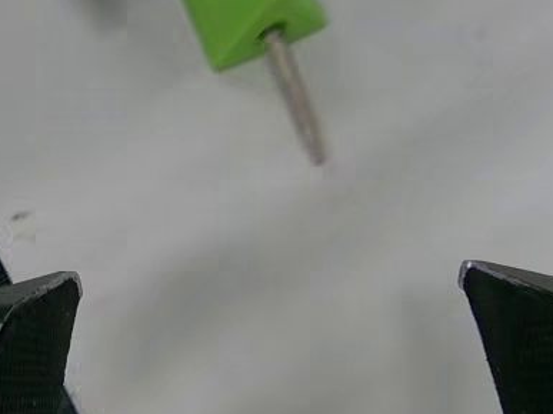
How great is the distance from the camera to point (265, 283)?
0.14 m

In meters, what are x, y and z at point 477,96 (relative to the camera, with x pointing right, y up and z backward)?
(0.052, 0.029, -0.155)

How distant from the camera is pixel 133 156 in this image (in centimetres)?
14.3

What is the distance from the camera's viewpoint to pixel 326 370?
0.449ft

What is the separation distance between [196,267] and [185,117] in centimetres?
3.9

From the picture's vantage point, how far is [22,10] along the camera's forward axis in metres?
0.15

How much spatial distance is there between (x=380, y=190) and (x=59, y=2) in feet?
0.33

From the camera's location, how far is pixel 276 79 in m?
0.15

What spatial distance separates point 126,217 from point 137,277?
0.02m

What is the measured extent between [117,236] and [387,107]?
0.08 m

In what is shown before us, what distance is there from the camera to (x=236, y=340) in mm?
137

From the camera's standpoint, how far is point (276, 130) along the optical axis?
0.485 feet

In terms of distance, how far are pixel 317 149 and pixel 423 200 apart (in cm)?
3.0

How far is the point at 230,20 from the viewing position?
0.14 metres

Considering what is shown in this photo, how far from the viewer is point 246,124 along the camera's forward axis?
148 millimetres

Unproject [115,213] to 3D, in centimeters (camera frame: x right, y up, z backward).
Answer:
(-4.1, -0.2, -14.0)

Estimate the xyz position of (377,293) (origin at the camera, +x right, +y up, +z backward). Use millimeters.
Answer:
(25, -22, -141)

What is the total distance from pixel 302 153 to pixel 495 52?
0.06 meters
